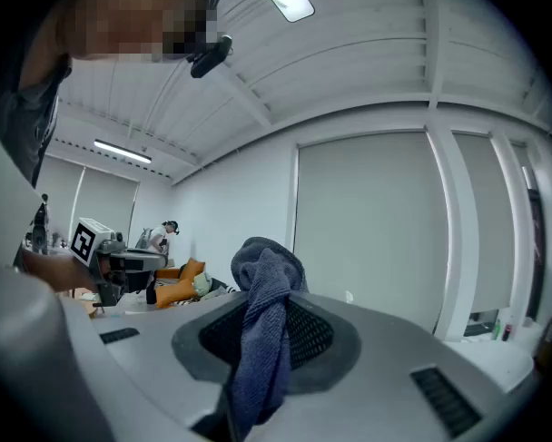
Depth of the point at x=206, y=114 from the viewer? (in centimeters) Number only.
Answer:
144.6
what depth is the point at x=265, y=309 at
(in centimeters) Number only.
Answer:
8.4
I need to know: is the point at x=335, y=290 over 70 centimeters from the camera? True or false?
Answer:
True.
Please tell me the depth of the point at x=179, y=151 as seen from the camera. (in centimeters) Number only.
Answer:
216.4
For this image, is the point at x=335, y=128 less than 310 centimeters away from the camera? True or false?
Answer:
True.
